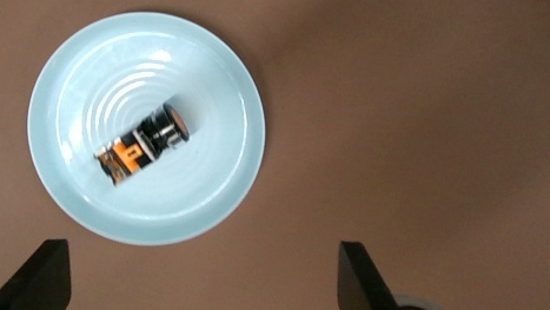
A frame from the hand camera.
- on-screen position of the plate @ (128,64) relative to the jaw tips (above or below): above
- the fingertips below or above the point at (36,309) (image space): above
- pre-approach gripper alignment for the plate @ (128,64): 7 centimeters left / 7 centimeters up
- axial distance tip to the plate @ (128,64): 20 centimeters
